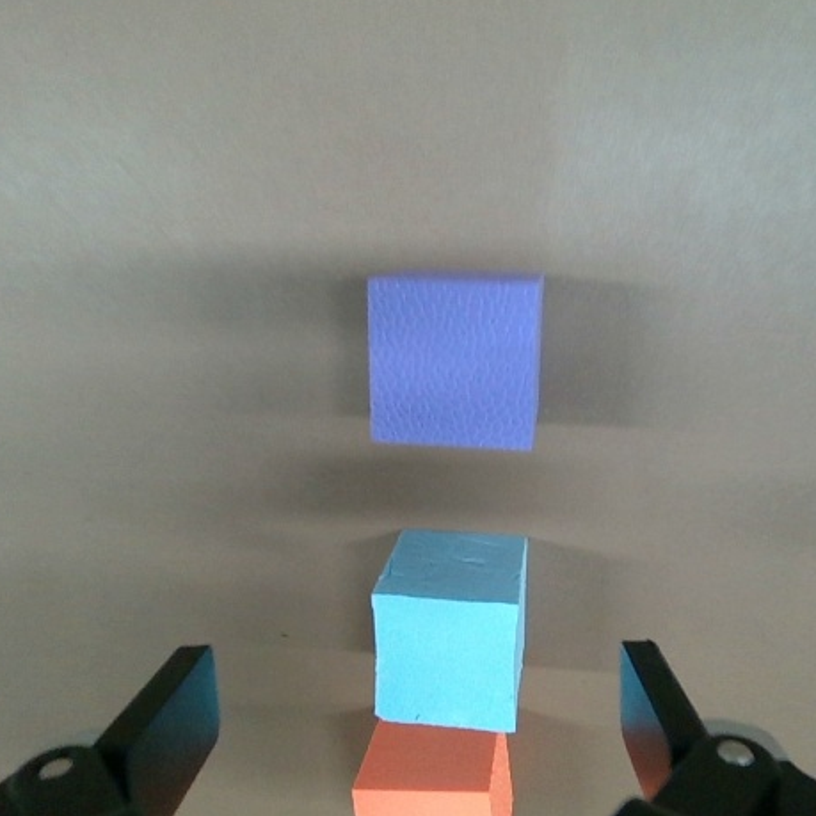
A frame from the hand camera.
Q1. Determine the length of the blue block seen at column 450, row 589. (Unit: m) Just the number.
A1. 0.083

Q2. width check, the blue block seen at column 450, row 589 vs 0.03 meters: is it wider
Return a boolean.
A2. true

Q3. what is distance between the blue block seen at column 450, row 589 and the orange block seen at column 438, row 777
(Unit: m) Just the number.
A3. 0.093

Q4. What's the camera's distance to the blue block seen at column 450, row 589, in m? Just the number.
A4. 0.276

